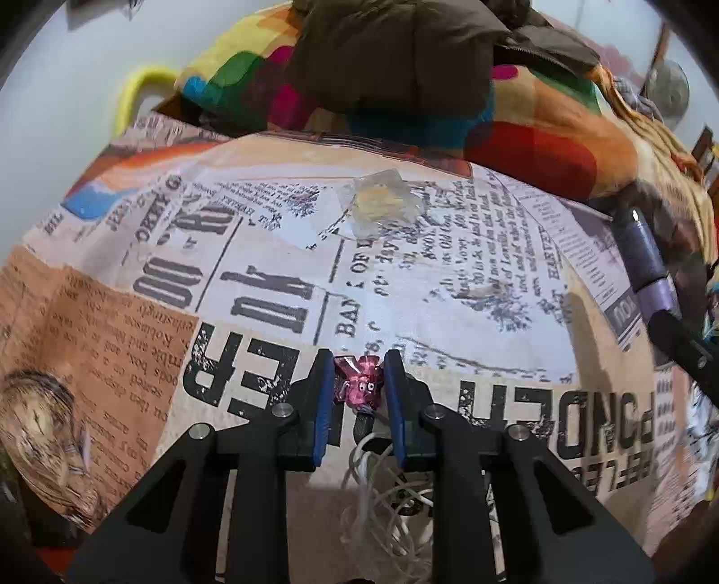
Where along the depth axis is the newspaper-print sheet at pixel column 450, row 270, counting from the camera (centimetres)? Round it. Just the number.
15
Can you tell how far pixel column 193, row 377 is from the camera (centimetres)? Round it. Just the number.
12
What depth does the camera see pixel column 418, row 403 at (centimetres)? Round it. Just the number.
8
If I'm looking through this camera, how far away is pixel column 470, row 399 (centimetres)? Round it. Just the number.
12
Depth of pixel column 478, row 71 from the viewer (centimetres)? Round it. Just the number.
15
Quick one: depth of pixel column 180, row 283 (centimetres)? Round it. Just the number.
15
